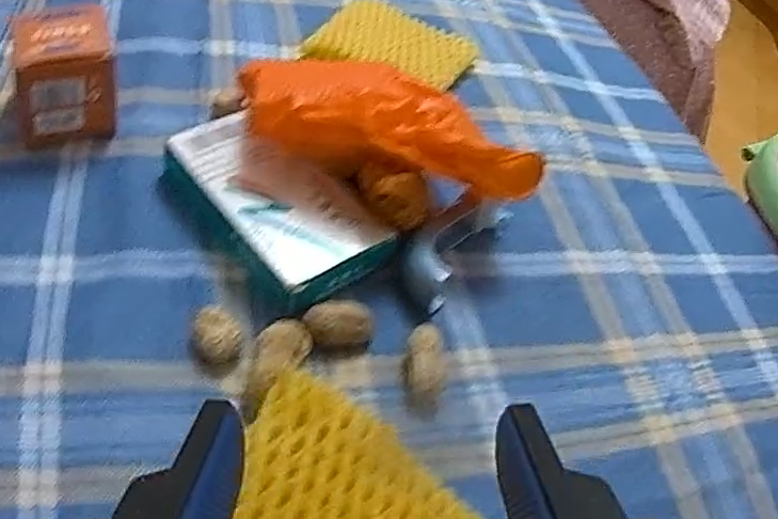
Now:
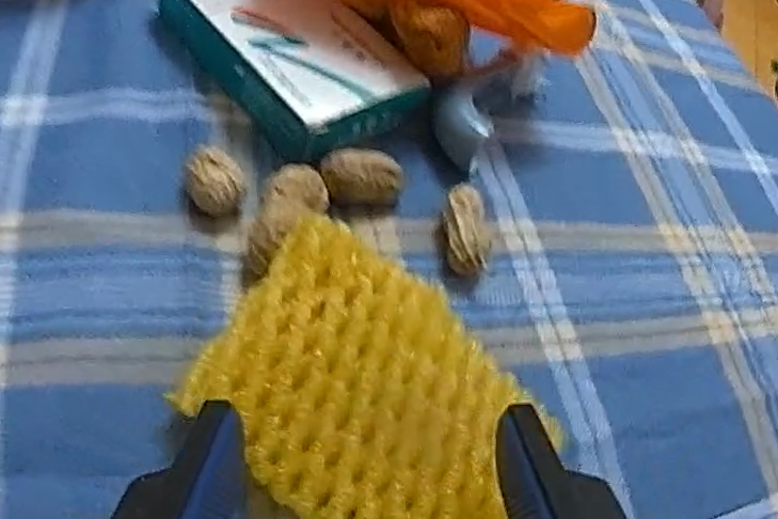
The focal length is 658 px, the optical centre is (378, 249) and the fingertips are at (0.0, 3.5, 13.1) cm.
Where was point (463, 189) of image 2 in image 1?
[423, 330]
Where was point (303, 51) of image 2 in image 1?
[286, 215]
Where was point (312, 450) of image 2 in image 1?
out of view
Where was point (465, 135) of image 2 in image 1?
[427, 280]
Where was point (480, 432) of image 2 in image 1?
out of view
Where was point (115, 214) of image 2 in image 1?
[137, 363]
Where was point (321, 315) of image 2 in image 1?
[301, 448]
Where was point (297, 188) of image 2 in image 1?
[283, 340]
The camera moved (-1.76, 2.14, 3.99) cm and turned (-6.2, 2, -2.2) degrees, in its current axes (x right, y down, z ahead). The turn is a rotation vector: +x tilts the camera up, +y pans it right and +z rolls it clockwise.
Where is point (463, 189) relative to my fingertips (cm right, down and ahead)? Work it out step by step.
In image 1: (423, 330)
Lens distortion: small
Without the rotation = (423, 330) rotated by (6.2, -2, 2.2) degrees = (398, 260)
Disparity in y = 260 - 189 = 71 px
Pixels from centre = 260 - 249 = 11 px
Depth = (focal length * move down - pixels from centre * move ahead) / disparity = (658 * 2.14 - 11 * 3.99) / 71 = (1408.12 - 43.89) / 71 = 1364.23 / 71 = 19.2 cm
Right of the camera = (x - centre x) * depth / focal length = (463 - 378) * 19.2 / 658 = 2.5 cm
Down from the camera = (y - centre y) * depth / focal length = (189 - 249) * 19.2 / 658 = -1.8 cm
From the fingertips = (right, down, depth) - fingertips = (2.5, -1.8, 19.2) - (0.0, 3.5, 13.1) = (2.5, -5.3, 6.1) cm
If I closed now, would that point be between the fingertips? no
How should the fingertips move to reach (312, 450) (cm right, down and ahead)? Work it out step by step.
In image 1: out of view, so can't triangulate
Depth ≈ 12.8 cm
Right of the camera = (x - centre x) * depth / focal length = (312 - 378) * 12.8 / 658 = -1.3 cm
Down from the camera = (y - centre y) * depth / focal length = (450 - 249) * 12.8 / 658 = 3.9 cm
From the fingertips = (right, down, depth) - fingertips = (-1.3, 3.9, 12.8) - (0.0, 3.5, 13.1) = (-1.3, 0.4, -0.3) cm
If I closed now, would that point be between the fingertips? yes
